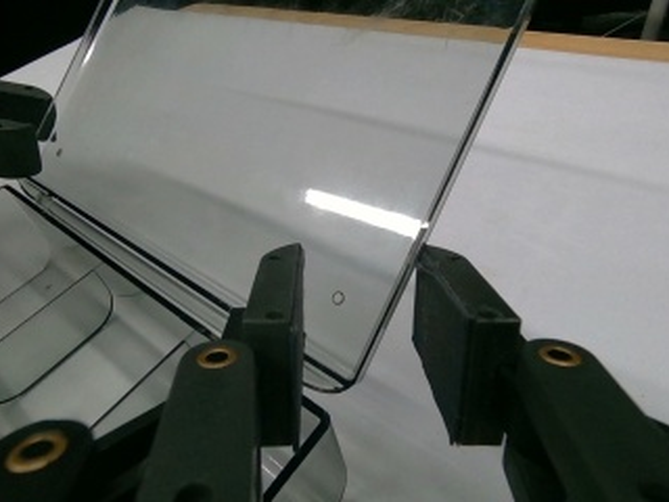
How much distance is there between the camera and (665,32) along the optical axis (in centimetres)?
135.0

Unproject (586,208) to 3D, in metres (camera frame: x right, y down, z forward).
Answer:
(0.102, -0.017, 0.186)

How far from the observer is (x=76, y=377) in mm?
164

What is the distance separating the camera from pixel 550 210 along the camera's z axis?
18.8 cm

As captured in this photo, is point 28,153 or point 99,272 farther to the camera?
point 99,272

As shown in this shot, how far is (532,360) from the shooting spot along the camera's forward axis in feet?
0.22

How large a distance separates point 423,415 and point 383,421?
12 millimetres

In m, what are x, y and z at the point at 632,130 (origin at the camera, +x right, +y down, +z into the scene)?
(0.139, -0.056, 0.215)

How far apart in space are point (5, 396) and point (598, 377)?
0.613ft

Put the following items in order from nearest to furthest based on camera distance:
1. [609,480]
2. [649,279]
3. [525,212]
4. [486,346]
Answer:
[609,480] < [486,346] < [649,279] < [525,212]

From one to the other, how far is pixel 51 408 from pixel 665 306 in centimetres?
21.2

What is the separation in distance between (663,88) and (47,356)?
1.022 feet

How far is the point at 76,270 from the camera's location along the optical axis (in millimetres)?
205

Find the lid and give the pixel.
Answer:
(279, 137)

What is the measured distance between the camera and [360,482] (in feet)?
0.41

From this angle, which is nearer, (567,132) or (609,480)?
(609,480)

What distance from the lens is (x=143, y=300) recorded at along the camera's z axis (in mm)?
183

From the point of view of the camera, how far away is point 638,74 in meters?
0.25
